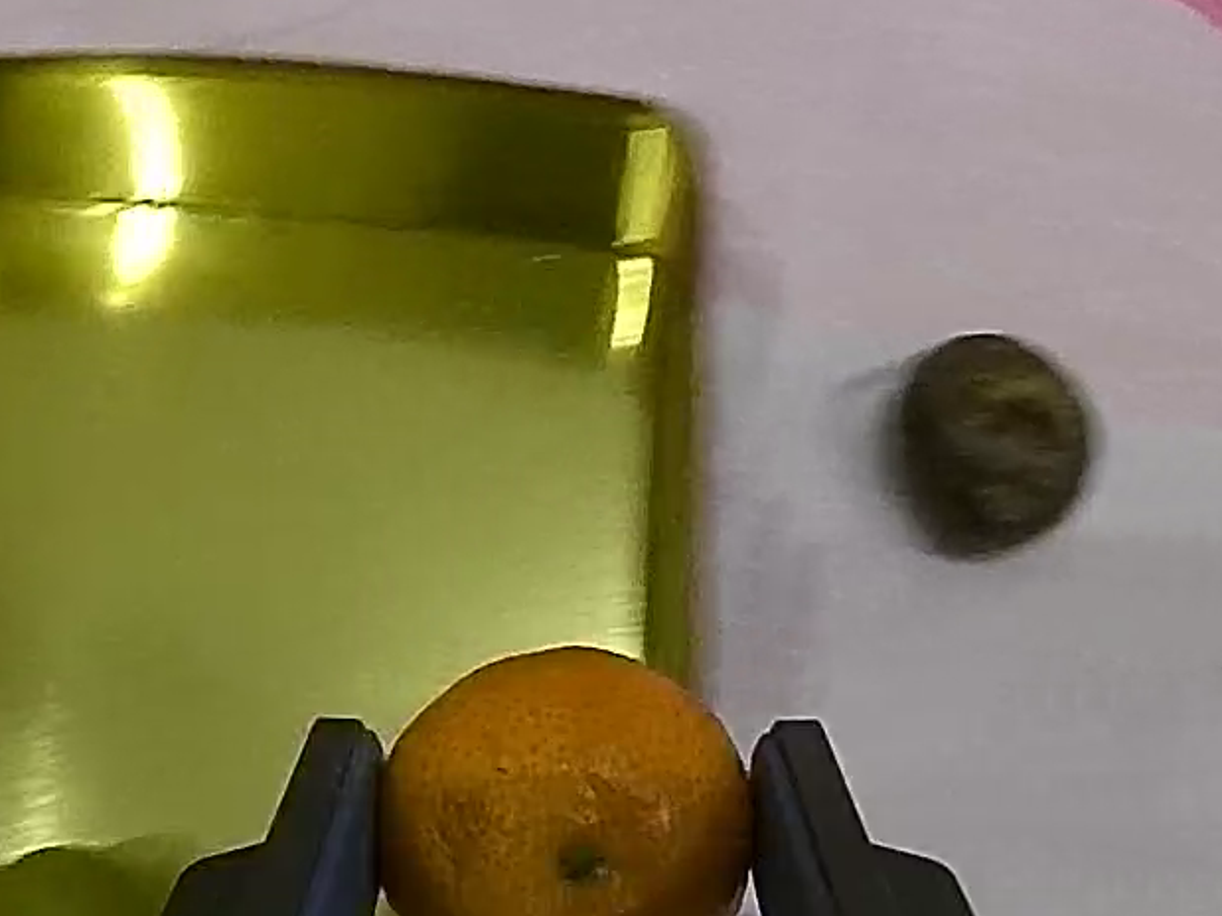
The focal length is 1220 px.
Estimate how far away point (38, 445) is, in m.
0.22
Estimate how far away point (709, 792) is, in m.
0.11
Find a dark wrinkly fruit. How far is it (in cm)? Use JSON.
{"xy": [988, 425], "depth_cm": 20.7}
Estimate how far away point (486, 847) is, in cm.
10.5
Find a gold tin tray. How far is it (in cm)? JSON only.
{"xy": [99, 425], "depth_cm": 21.9}
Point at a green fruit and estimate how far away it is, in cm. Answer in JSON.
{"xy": [44, 915], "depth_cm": 15.4}
